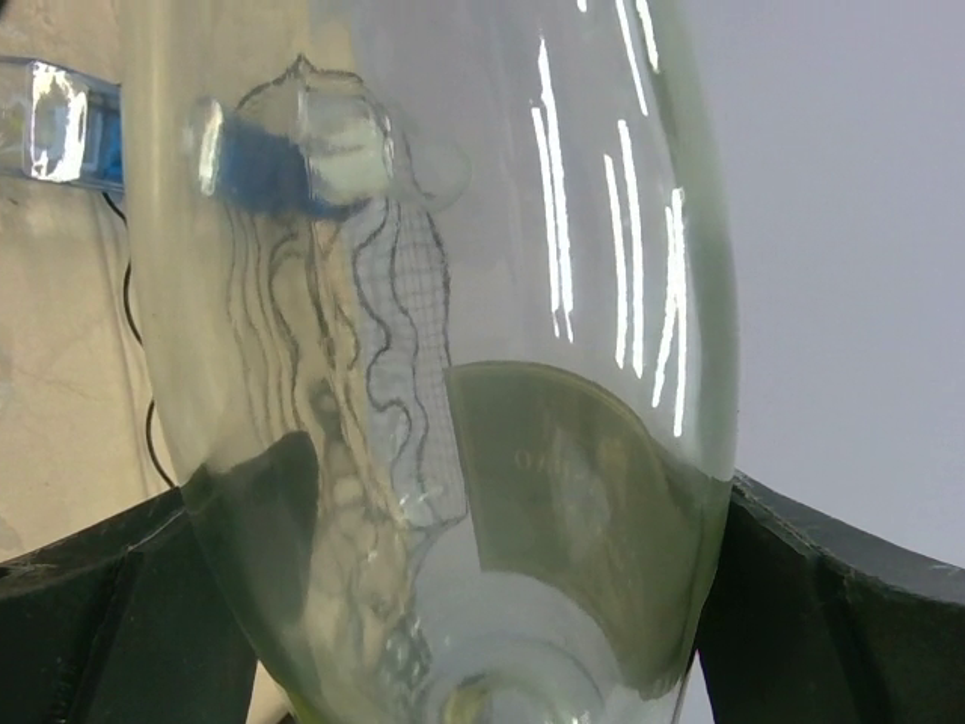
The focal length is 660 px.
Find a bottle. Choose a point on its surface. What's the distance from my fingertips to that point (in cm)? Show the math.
Where the fingertips would meet: at (475, 487), depth ≈ 14.8 cm
Bottle: at (33, 112), depth ≈ 32.8 cm
Ahead = object depth - fingertip depth = 32.8 - 14.8 = 18.0 cm
Right of the fingertips ≈ -22.7 cm
Down from the fingertips ≈ -15.7 cm
Distance = √(ahead² + right² + down²) = √(18.0² + (-22.7)² + (-15.7)²) = 33.0 cm
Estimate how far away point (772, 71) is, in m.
0.564
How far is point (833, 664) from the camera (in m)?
0.067
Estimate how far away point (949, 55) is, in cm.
51.1
